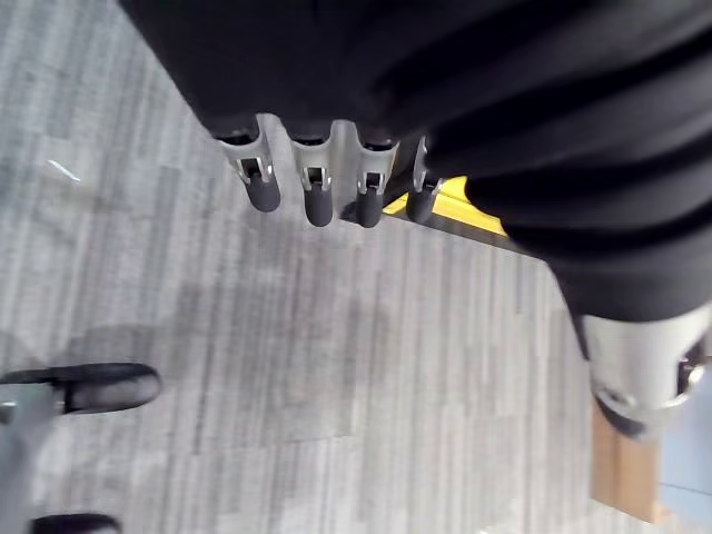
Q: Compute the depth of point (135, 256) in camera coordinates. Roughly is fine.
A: 0.51 m
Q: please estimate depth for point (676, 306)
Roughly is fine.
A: 0.13 m
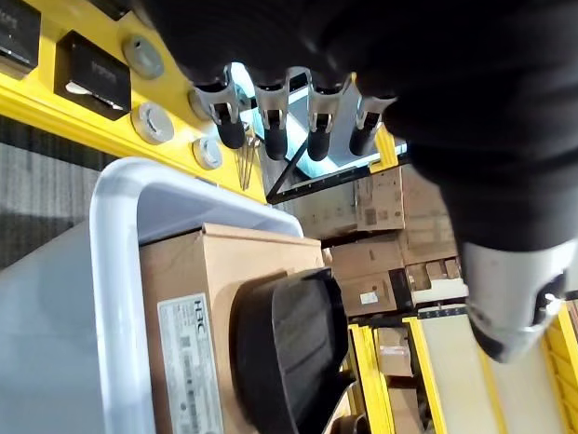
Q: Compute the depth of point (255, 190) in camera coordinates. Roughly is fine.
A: 0.95 m
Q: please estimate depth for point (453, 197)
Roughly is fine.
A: 0.09 m
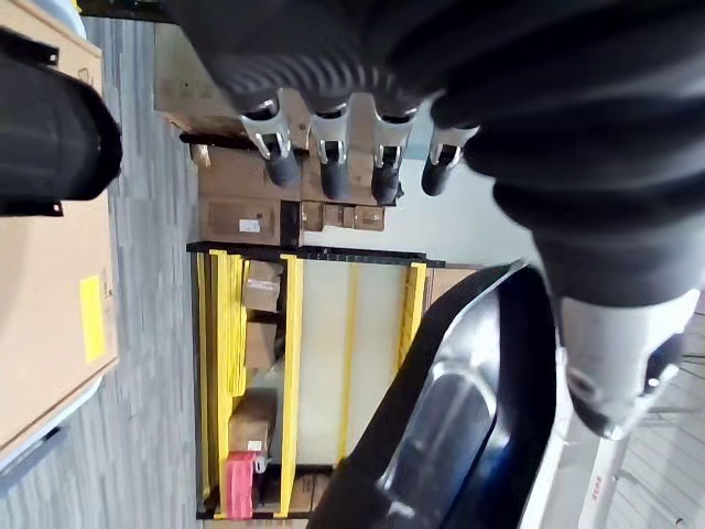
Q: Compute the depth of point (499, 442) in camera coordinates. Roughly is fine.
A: 0.31 m
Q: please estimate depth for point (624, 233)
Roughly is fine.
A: 0.06 m
